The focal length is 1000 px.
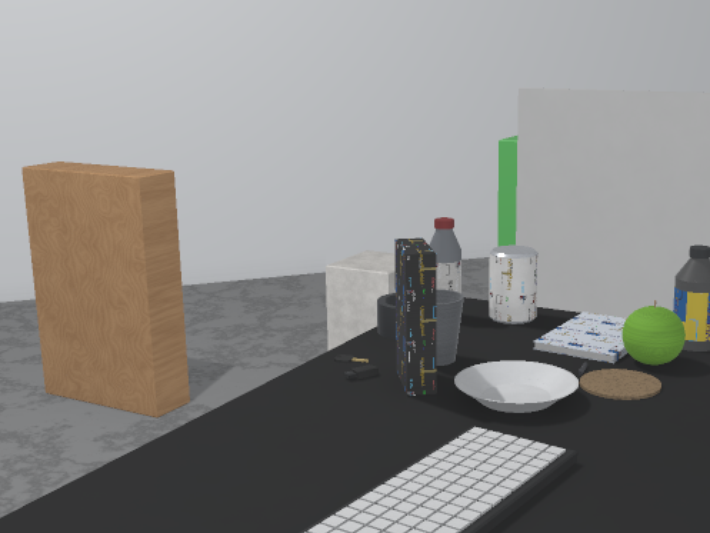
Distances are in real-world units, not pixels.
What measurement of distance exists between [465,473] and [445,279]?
0.58 metres

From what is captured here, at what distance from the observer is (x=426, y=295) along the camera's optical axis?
48.04 inches

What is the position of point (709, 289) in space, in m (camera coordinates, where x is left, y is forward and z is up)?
(-0.492, 1.361, -0.032)

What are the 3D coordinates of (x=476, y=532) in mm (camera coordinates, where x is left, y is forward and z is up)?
(-108, 884, -236)

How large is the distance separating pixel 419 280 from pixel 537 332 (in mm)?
349

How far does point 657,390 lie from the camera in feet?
4.03

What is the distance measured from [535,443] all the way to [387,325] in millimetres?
462

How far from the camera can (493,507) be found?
92.2 centimetres

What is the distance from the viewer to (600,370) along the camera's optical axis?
1.30m

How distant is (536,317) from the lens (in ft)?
5.13

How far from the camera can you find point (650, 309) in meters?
1.32

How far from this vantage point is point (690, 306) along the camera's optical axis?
1372 millimetres

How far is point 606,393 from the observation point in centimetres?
122.3

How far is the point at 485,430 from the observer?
42.95 inches

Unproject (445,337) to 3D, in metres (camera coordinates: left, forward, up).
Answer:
(-0.121, 1.343, -0.096)

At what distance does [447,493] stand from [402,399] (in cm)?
29.8
